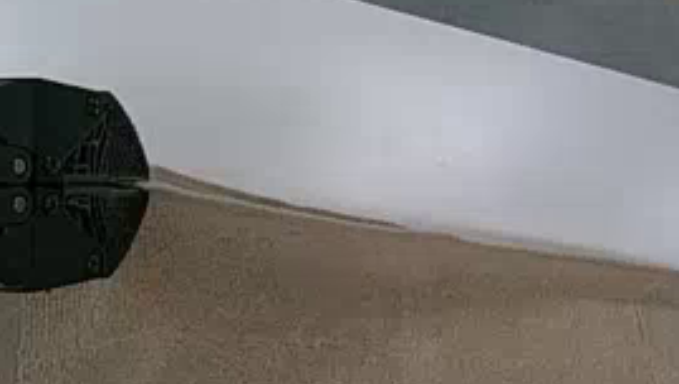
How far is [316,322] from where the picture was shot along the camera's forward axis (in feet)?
0.912

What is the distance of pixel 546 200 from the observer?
404 mm

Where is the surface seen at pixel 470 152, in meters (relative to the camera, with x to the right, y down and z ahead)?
(0.094, -0.028, 0.393)

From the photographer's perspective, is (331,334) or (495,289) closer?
(331,334)

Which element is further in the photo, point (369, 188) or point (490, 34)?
point (490, 34)

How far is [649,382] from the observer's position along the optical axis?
1.179 ft

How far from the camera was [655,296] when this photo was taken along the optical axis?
39.5 cm

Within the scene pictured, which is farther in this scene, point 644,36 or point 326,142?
point 644,36

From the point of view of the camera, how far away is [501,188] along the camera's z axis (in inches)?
15.41

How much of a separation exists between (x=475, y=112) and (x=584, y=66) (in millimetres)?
156

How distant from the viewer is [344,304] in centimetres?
28.6

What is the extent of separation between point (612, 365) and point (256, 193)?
9.88 inches

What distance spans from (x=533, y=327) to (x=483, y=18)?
1701mm

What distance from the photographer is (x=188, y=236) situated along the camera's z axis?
0.859 ft

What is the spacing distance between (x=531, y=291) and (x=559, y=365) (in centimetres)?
4.6

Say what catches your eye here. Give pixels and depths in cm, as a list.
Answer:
- towel (402,349): 29.4 cm

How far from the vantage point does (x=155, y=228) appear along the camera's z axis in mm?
257

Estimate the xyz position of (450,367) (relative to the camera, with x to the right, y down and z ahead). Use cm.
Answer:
(6.1, 9.7, 30.3)
